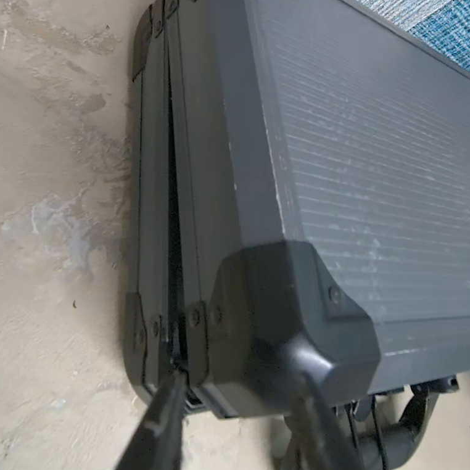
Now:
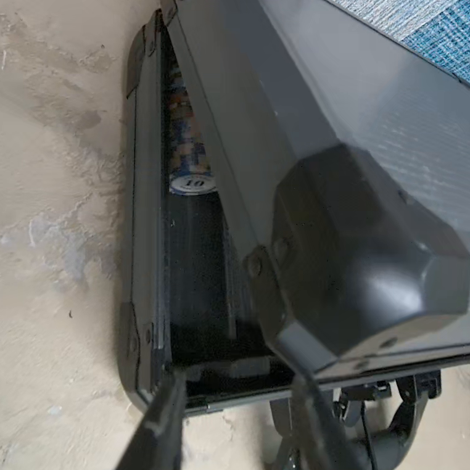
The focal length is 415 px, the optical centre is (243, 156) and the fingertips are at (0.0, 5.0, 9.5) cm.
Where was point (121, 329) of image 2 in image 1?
[127, 320]
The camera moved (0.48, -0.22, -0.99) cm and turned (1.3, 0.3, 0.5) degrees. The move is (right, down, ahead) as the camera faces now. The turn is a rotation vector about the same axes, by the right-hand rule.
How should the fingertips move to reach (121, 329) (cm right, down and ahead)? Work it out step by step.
In image 1: (127, 320)
Lens distortion: small
With the camera's turn undone = (127, 320) rotated by (-1.3, -0.3, -0.5) degrees = (125, 332)
Parallax in x = 125 - 121 = 4 px, too small to triangulate
Depth by eye ~ 21.5 cm
Right of the camera ~ -6.3 cm
Down from the camera ~ 8.4 cm
From the fingertips = (right, down, depth) - fingertips = (-6.3, 8.4, 21.5) - (0.0, 5.0, 9.5) = (-6.3, 3.4, 12.0) cm
Would the fingertips close on that exact spot? no
